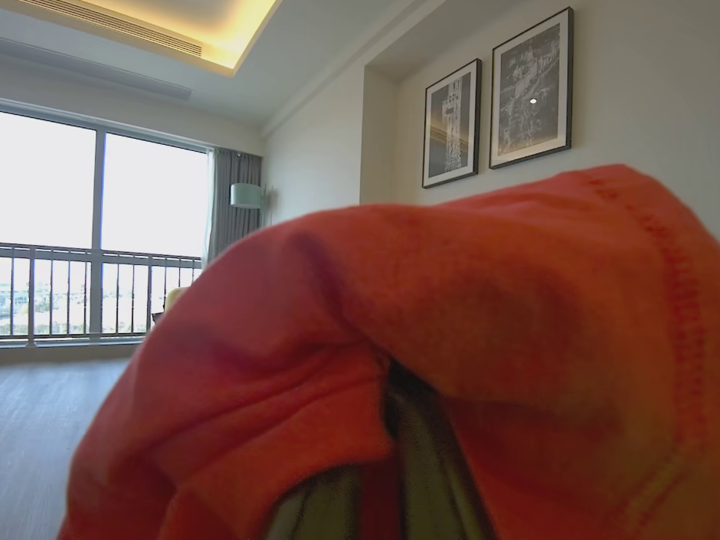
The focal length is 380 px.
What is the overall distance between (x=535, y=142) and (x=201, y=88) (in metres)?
2.522

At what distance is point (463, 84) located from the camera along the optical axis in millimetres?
1850

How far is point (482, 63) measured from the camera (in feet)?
5.753

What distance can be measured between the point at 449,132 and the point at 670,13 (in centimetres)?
98.1

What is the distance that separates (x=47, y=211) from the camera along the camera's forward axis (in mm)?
2954

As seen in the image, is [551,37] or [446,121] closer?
[551,37]

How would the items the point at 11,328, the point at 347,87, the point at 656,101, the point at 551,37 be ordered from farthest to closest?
the point at 11,328
the point at 347,87
the point at 551,37
the point at 656,101

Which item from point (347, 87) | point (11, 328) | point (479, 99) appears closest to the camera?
point (479, 99)

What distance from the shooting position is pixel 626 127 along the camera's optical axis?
4.024 feet

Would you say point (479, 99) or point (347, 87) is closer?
point (479, 99)

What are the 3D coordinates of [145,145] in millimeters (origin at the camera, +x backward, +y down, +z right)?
(-3284, -1056, -1819)

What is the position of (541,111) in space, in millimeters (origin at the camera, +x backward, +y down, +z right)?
(-1482, -639, 736)

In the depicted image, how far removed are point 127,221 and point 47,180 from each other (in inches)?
24.09

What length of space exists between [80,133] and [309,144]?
6.153 feet

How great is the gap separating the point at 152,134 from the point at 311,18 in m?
1.870

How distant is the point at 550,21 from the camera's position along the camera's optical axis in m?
1.446

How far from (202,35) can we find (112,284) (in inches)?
81.50

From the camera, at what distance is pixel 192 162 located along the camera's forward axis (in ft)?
11.388

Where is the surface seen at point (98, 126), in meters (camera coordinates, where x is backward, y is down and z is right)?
(-3.082, -1.149, -2.094)

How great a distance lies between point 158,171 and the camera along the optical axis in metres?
3.335

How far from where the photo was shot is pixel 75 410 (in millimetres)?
1942

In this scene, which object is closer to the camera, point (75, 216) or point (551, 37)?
point (551, 37)

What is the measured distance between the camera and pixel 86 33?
2.336 m
